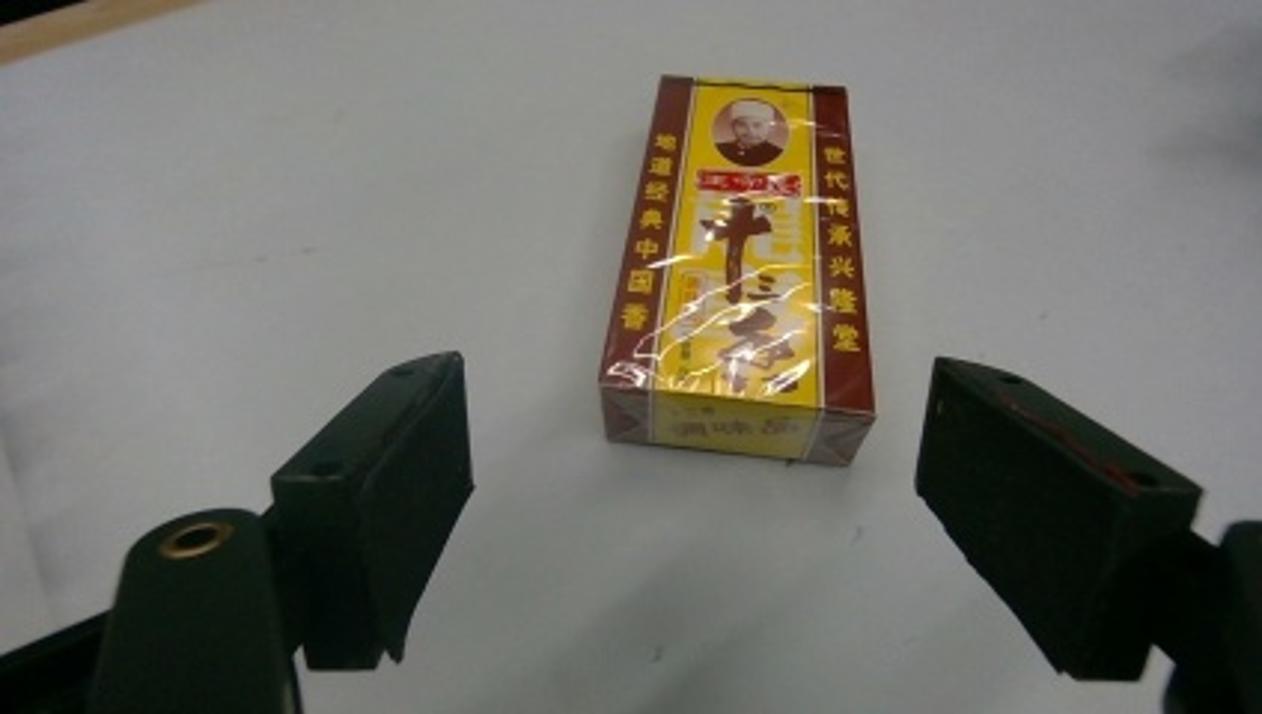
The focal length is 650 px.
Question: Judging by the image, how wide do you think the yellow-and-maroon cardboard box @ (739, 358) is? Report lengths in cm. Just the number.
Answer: 5.7

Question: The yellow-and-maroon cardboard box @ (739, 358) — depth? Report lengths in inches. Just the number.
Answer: 5.5

